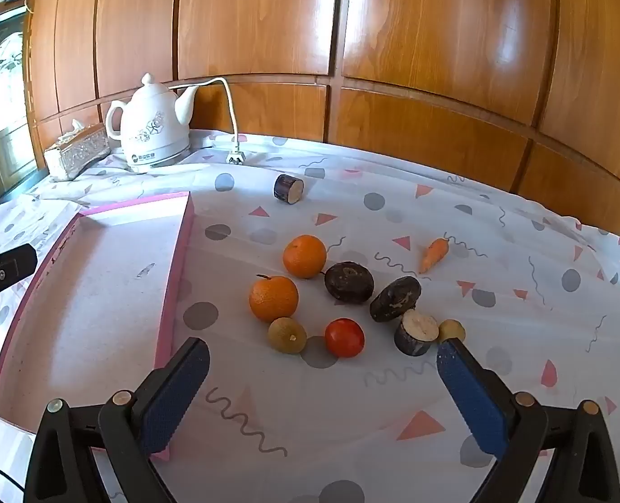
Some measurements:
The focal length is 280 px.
Find the real distance, not the image one, between the point at [326, 388] and the point at [90, 265]. Give it in centimeters. Format: JSON
Answer:
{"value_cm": 28.9}
Checking: how far is the point at [351, 83] from my camera right now in centimeters? Format: JSON
Answer:
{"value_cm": 43.3}
Tell me how far into the scene the point at [123, 292] sits, measured from the camera. Give it in centimeters. Format: JSON
Answer:
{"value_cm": 22.6}
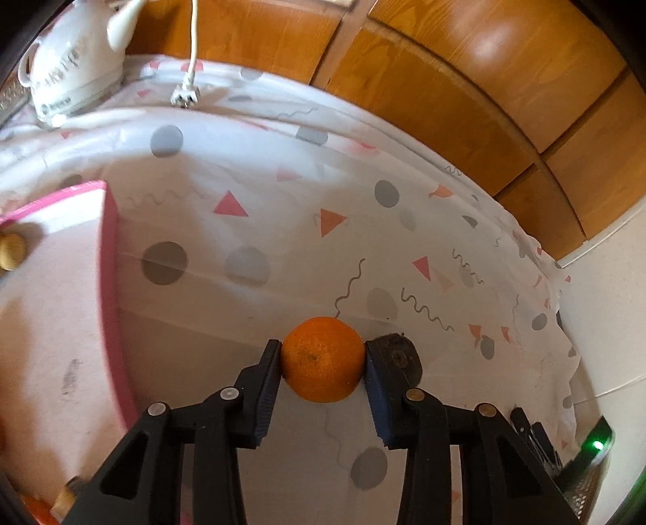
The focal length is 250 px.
Find the real distance, not the image one, between the point at [227, 159] and the point at [354, 449]. Give it in centimeters. Format: JSON
Answer:
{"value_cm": 23.8}
Checking: how far is the point at [275, 278] from my camera right now in centimeters? Format: JSON
Answer:
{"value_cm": 16.1}
Tell me how far into the scene the point at [142, 211] sits, measured from the camera. Give it in centimeters. Format: JSON
Answer:
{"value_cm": 13.6}
